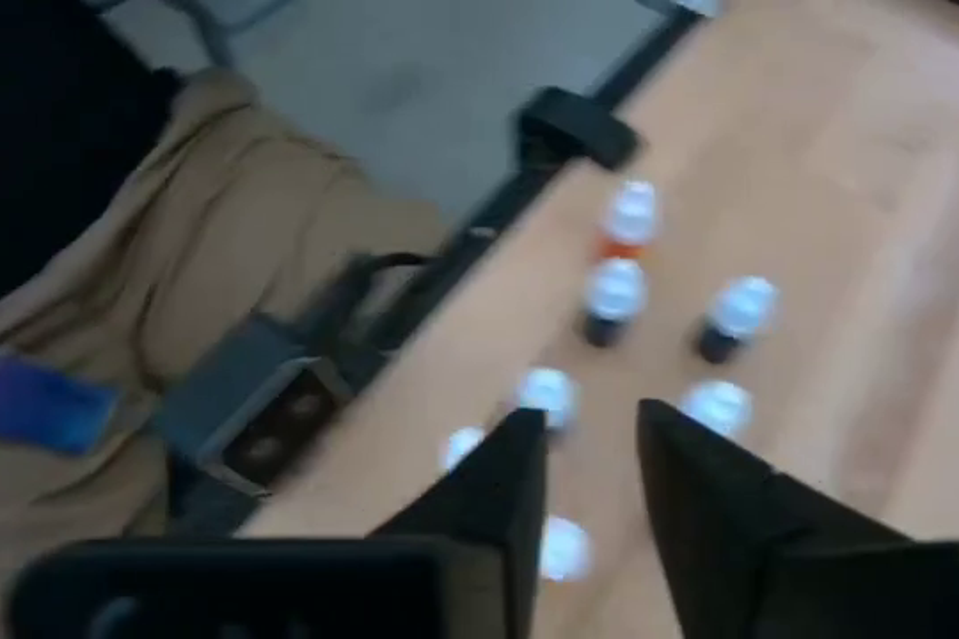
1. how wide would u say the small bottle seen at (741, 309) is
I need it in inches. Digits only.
0.7
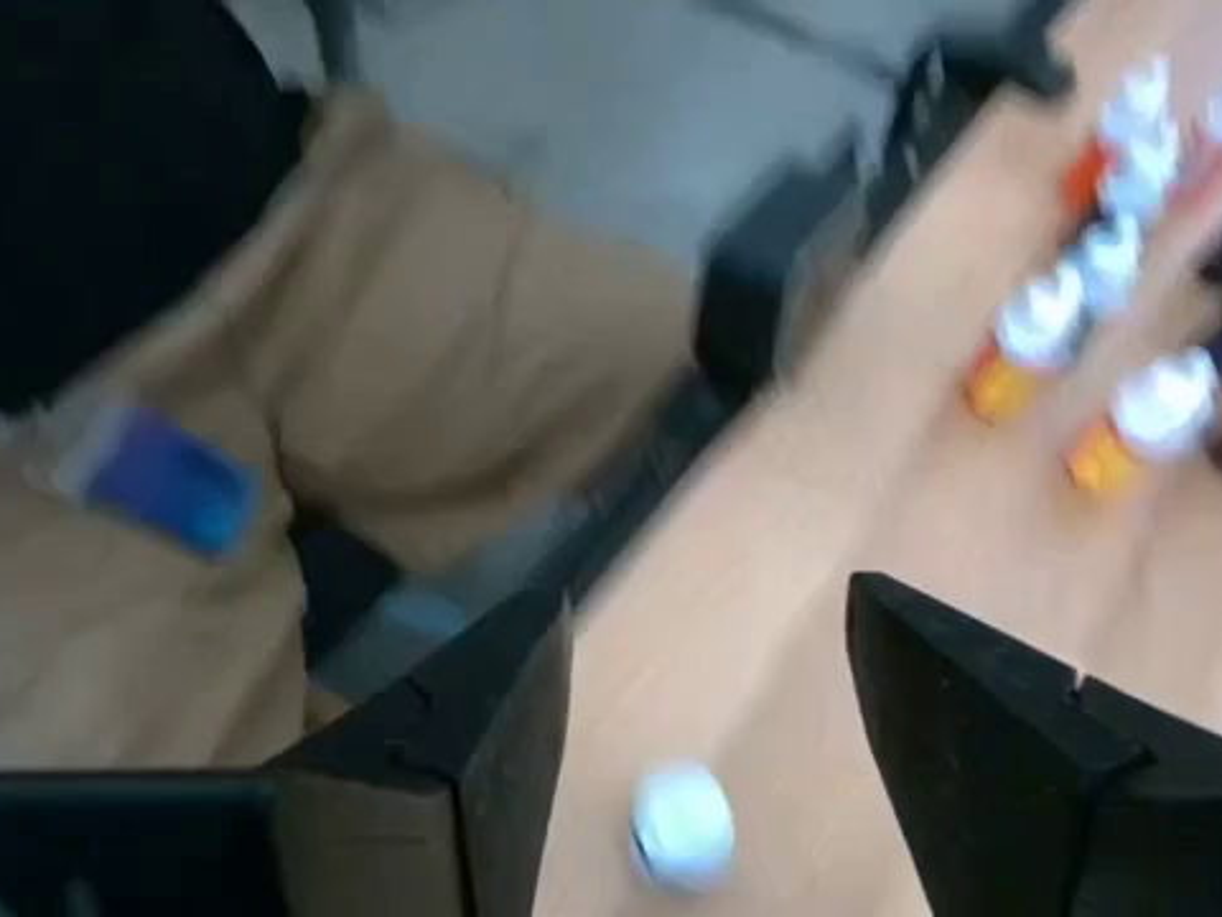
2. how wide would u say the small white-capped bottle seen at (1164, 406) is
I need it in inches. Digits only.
0.9
